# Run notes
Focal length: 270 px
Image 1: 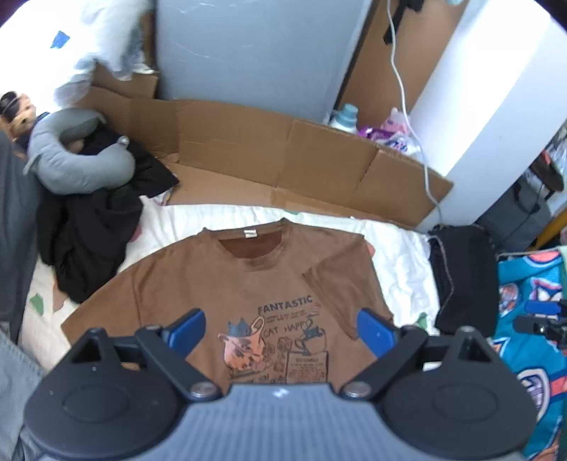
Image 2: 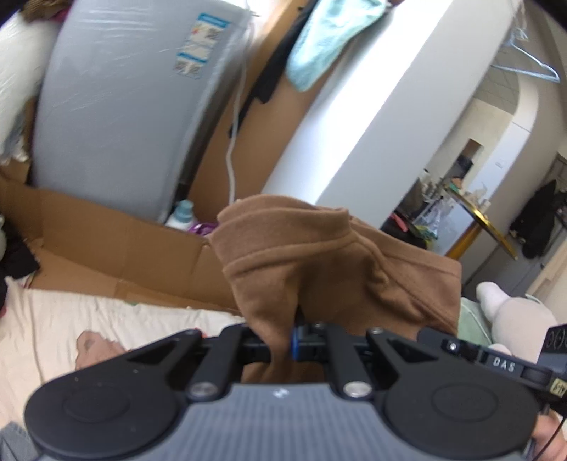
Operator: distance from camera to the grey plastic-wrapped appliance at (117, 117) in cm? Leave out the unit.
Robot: 44.8
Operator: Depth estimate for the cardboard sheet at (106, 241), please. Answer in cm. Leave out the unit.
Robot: 59.1
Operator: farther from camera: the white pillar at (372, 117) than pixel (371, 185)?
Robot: Nope.
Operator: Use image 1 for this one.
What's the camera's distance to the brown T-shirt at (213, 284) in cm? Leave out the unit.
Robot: 52.2
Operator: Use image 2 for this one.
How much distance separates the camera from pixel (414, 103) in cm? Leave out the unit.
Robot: 48.7
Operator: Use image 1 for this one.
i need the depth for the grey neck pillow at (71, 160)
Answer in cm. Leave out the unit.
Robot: 38.1
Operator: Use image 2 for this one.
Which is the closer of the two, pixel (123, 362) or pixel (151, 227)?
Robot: pixel (123, 362)
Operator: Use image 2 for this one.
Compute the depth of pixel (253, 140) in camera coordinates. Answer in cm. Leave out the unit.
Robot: 79.6
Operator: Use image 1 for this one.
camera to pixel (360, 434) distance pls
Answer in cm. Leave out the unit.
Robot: 4.3
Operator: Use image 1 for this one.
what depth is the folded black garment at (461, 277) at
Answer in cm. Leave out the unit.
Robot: 54.6
